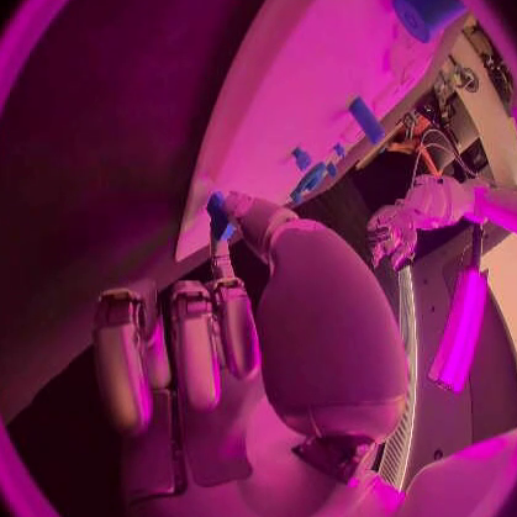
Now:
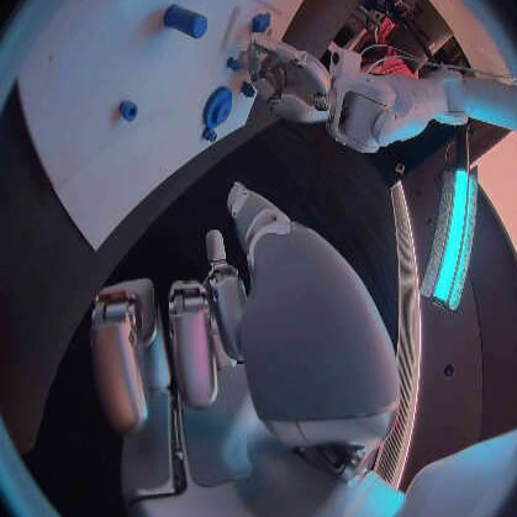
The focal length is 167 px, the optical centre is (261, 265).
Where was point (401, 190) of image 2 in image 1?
[409, 276]
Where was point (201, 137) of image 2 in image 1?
[289, 195]
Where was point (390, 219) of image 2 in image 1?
[396, 302]
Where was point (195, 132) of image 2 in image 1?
[289, 190]
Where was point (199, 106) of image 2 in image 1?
[305, 171]
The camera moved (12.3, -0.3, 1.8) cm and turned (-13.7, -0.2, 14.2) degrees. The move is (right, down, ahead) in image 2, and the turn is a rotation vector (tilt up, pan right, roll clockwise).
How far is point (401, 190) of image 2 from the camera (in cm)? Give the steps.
Match in image 1: (409, 276)
Lens distortion: too large to triangulate
Depth by eye ≈ 175.2 cm
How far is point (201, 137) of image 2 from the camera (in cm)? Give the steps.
Match in image 1: (289, 195)
Lens distortion: too large to triangulate
Depth by eye ≈ 25.2 cm
